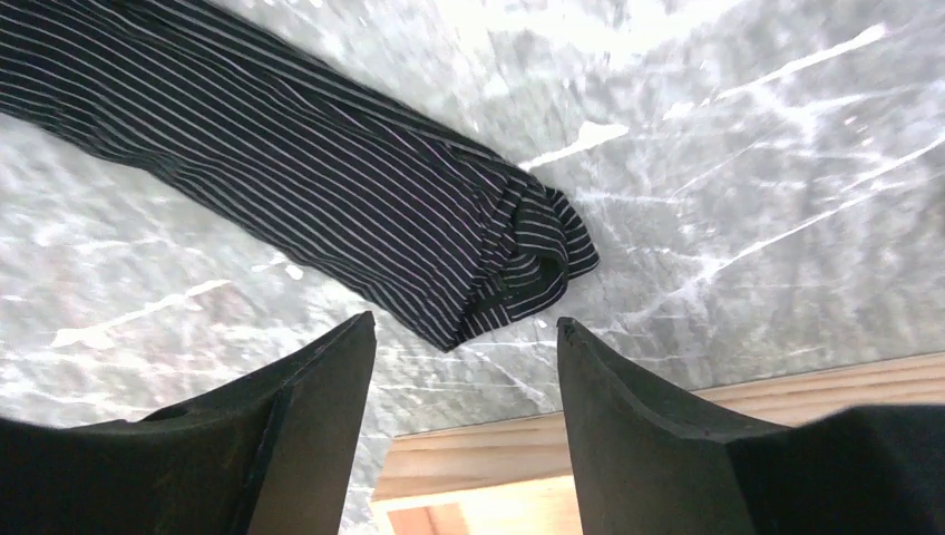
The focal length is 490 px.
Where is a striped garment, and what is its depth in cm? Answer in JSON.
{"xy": [155, 80], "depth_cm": 20.4}
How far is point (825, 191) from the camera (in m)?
0.222
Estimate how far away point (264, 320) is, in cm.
25.9
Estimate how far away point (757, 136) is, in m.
0.216
